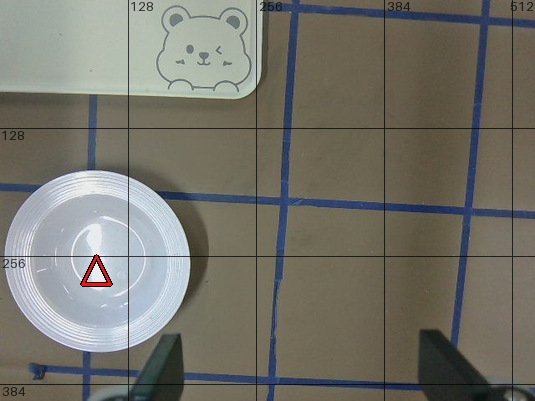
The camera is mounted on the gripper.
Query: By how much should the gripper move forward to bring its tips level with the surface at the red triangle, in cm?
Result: approximately 33.2cm
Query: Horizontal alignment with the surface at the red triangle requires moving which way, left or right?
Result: left
